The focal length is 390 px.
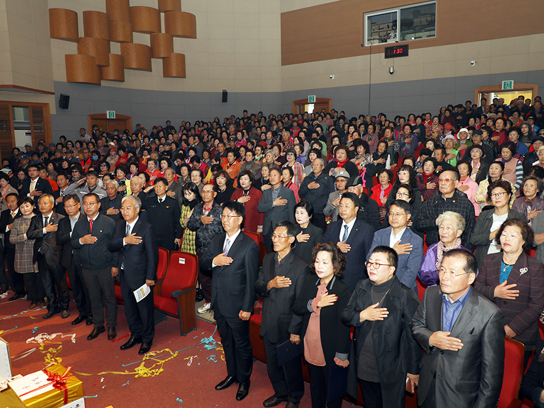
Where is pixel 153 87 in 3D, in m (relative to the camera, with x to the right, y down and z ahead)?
(-4.67, -4.63, 15.43)

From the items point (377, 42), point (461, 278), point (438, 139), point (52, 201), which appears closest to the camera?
point (461, 278)

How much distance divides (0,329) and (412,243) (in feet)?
15.0

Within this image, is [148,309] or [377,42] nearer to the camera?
[148,309]

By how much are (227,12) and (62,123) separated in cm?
784

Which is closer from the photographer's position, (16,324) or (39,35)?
(16,324)

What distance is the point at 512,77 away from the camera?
37.6ft

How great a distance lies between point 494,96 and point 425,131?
177 inches

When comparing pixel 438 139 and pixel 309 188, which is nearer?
pixel 309 188

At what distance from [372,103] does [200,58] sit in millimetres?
7248

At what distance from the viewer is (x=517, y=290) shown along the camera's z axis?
248 centimetres

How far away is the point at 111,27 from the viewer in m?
13.5

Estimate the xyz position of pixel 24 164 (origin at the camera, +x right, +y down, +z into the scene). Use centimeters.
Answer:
(-628, -99, 997)

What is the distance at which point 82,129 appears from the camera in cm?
1329

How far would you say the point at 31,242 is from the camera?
193 inches

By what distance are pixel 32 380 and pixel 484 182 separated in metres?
4.62

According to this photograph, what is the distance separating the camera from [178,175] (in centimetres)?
775

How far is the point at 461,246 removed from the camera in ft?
10.9

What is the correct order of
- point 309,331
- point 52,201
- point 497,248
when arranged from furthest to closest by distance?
1. point 52,201
2. point 497,248
3. point 309,331

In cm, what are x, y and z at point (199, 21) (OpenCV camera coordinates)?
(-291, -736, 1567)

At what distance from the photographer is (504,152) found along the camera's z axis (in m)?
5.35

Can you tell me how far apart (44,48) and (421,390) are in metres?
14.0

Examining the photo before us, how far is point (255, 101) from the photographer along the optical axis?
16.6 meters
